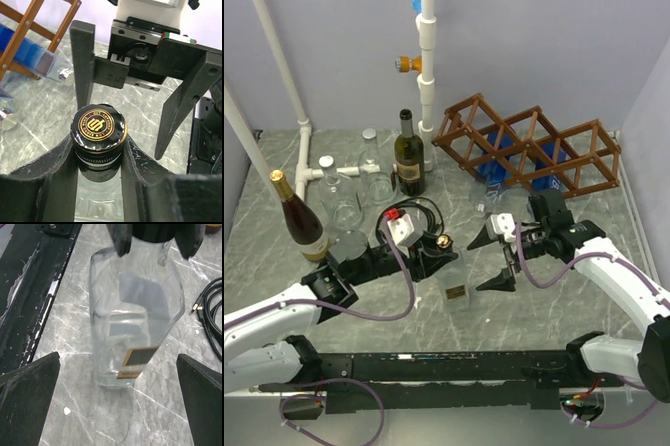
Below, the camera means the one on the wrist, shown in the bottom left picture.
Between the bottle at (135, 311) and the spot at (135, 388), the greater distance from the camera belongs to the spot at (135, 388).
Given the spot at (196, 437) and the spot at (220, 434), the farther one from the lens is the spot at (196, 437).
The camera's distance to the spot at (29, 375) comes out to 4 inches.
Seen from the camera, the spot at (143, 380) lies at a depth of 12 inches.
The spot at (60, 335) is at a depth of 13 inches.
